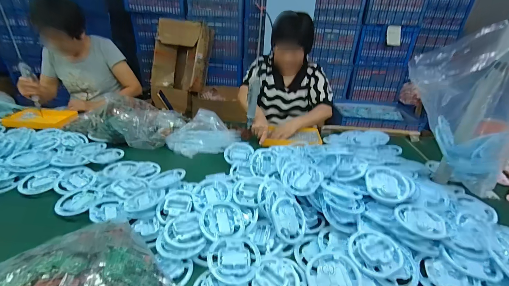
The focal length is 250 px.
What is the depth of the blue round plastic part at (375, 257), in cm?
50.8
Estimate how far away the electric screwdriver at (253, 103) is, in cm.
98.9
